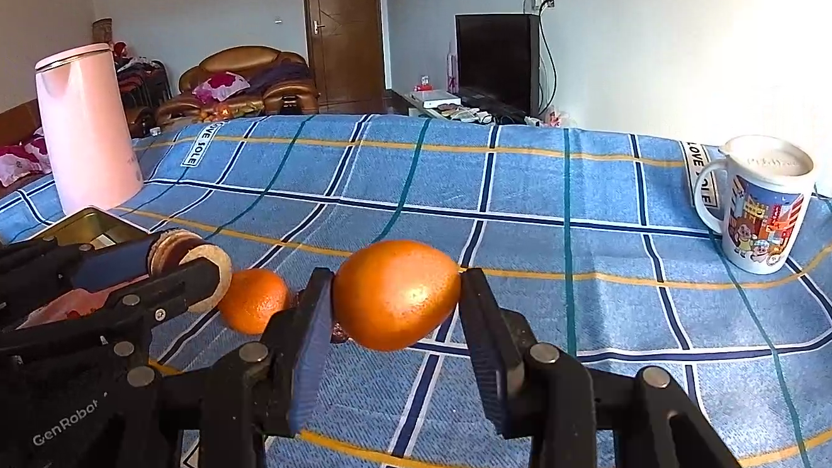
**If the picture were rotated 270 degrees clockwise, would the pink kettle appear above or below the big orange @ 395,289?
A. below
B. above**
A. below

**Trimming the image upward from its lower edge, which of the pink kettle or the big orange @ 395,289 is the first to be trimmed off?
A. the big orange
B. the pink kettle**
A. the big orange

**If a robot asked for the leftmost of the pink kettle and the big orange @ 395,289 picked the pink kettle, did it make a mistake?
A. yes
B. no**
B. no

**Bucketing x into two bins where bin 0 is the right half, which does the cloth @ 224,84 fall in, column 0 or column 1?
A. column 0
B. column 1**
B. column 1

